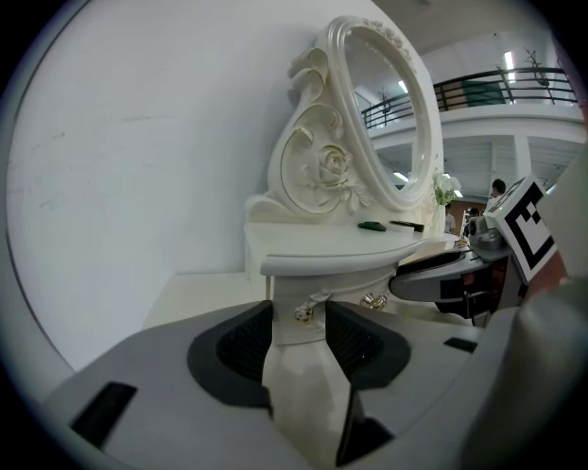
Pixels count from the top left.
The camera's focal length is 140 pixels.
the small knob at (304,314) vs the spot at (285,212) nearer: the small knob at (304,314)
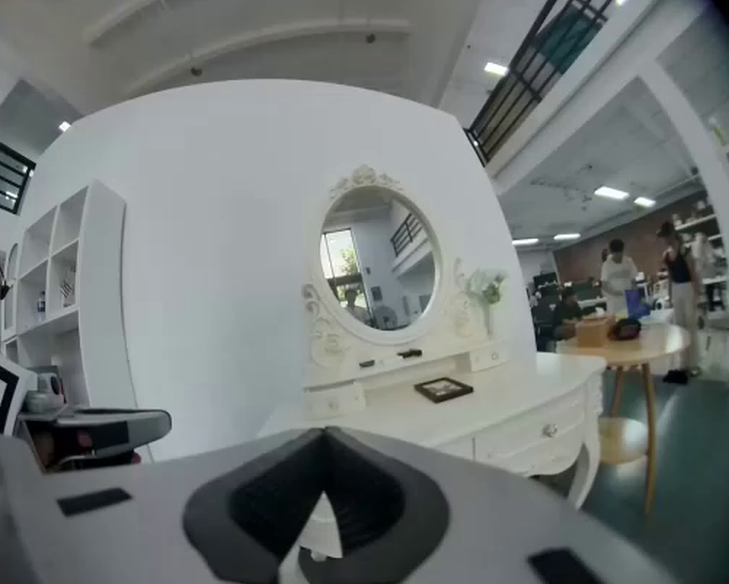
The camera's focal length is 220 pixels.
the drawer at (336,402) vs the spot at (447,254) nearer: the drawer at (336,402)
